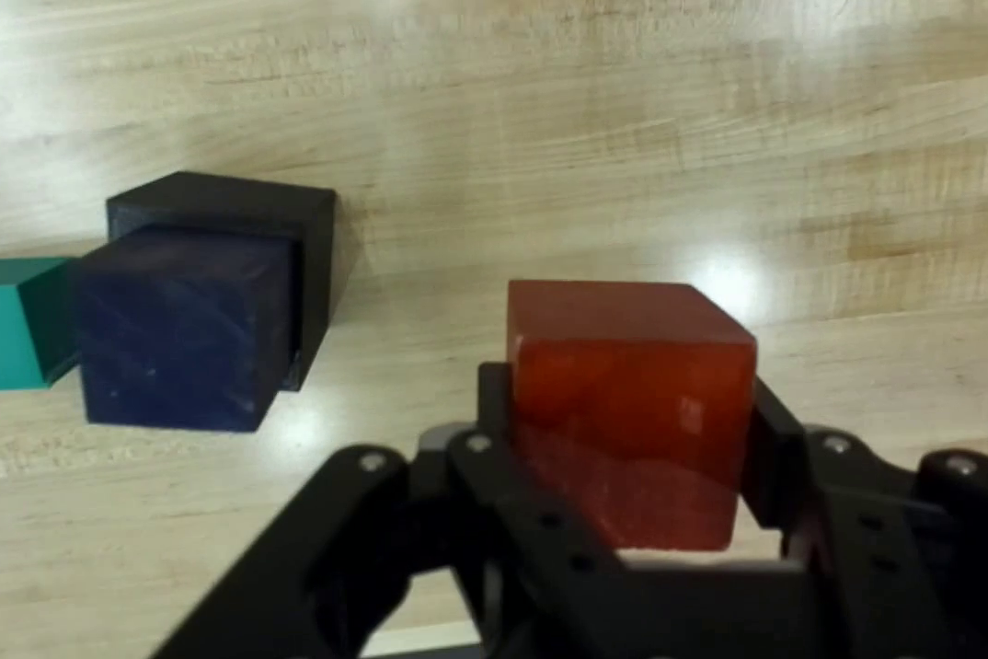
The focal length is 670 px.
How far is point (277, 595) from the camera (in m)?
0.085
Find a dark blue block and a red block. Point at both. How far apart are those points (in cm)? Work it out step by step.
Dark blue block: at (173, 331), depth ≈ 18.9 cm
Red block: at (632, 405), depth ≈ 14.1 cm
Gap in the image plane ≈ 12.0 cm
Depth gap = 18.9 - 14.1 = 4.8 cm
Total distance = √(gap in the image plane² + depth gap²) = √(12.0² + 4.8²) = 12.9 cm
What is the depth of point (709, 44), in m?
0.279
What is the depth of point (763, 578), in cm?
9.3
